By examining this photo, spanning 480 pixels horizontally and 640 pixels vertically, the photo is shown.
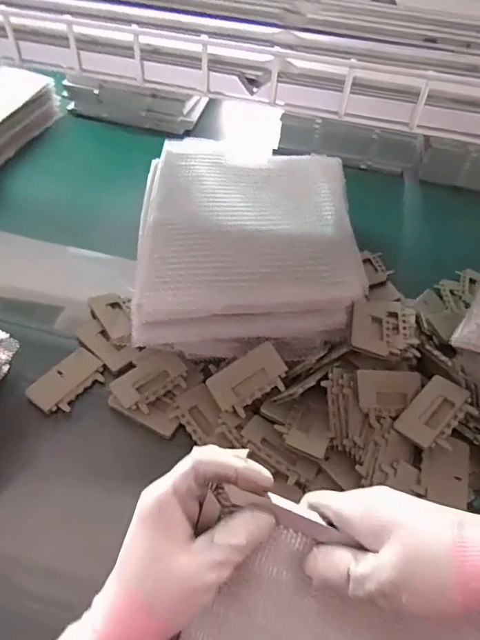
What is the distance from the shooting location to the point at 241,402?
1.725ft

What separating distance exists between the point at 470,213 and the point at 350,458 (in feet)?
1.816

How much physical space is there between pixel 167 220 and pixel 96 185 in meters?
0.601

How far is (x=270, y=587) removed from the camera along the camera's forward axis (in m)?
0.305

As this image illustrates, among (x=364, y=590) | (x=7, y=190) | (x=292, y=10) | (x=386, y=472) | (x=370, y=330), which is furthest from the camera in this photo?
(x=7, y=190)

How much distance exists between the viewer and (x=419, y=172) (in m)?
0.913

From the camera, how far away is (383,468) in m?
0.475

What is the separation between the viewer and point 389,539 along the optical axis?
25.7cm

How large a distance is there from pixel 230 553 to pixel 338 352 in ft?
1.032

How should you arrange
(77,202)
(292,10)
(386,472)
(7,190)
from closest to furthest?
(292,10) < (386,472) < (7,190) < (77,202)

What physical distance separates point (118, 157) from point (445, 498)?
95.9cm

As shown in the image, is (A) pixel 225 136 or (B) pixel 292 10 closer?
(B) pixel 292 10

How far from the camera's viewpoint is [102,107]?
97.9 centimetres

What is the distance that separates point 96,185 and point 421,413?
0.905 metres

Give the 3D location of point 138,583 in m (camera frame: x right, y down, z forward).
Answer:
(-0.056, 0.147, 0.264)

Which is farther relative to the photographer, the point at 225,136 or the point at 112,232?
the point at 112,232

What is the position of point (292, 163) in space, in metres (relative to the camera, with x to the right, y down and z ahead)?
(0.079, -0.238, 0.722)

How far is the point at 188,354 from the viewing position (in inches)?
24.05

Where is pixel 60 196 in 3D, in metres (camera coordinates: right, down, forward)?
(-0.411, -0.283, 1.088)

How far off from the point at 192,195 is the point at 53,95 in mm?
554

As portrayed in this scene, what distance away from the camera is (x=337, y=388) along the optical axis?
0.508 meters

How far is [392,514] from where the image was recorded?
10.43 inches

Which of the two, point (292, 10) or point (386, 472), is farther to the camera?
point (386, 472)
